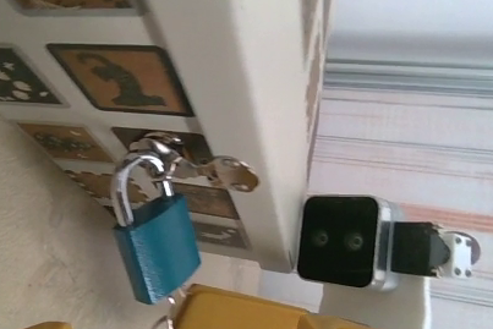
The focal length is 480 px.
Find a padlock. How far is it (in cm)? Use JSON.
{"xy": [155, 235], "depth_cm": 13.6}
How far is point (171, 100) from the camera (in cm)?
11.3
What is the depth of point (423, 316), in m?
0.201
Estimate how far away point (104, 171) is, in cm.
17.1
